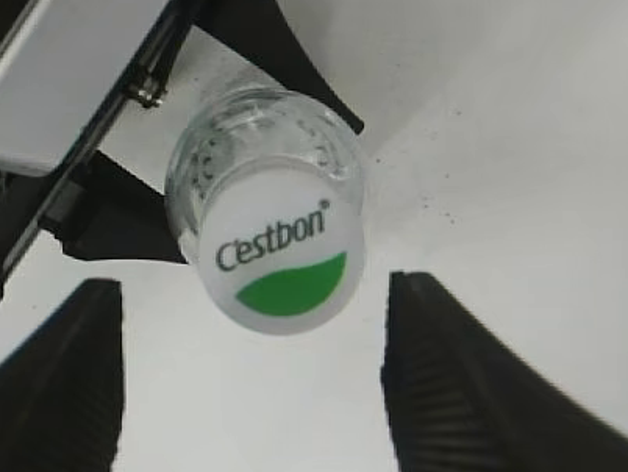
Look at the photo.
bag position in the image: Can't see any bag
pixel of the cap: [285, 260]
